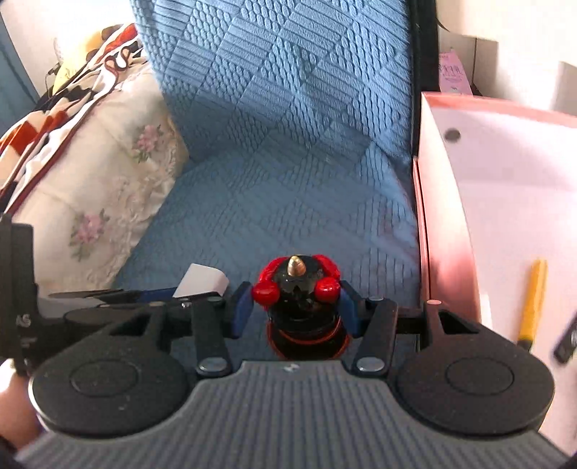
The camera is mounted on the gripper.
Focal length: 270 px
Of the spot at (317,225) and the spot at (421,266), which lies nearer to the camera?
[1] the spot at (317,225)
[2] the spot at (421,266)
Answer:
[2] the spot at (421,266)
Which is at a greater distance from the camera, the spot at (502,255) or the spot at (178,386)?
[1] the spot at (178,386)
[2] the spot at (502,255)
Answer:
[2] the spot at (502,255)
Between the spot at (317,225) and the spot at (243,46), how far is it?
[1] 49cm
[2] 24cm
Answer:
[2] 24cm
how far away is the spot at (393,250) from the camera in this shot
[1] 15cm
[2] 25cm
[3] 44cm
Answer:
[2] 25cm
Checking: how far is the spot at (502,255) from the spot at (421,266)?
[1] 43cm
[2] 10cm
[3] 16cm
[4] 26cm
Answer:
[2] 10cm
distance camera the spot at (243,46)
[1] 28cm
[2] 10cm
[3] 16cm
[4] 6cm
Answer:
[1] 28cm
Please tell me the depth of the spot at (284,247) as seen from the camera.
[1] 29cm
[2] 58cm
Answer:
[1] 29cm
